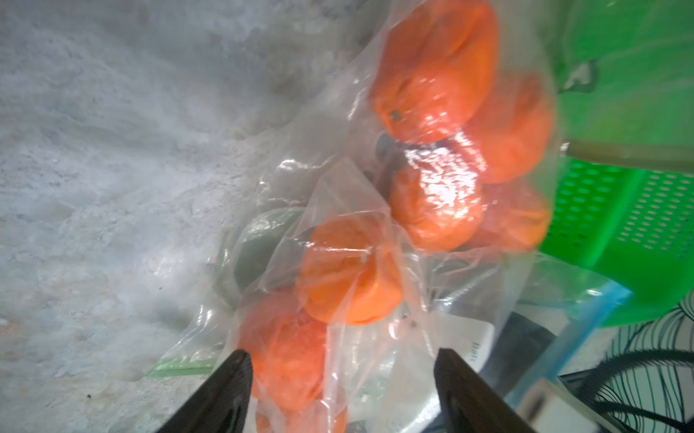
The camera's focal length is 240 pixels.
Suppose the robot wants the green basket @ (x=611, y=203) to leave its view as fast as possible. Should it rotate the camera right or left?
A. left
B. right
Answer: A.
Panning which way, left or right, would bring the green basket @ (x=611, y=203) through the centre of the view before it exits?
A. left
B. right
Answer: B.
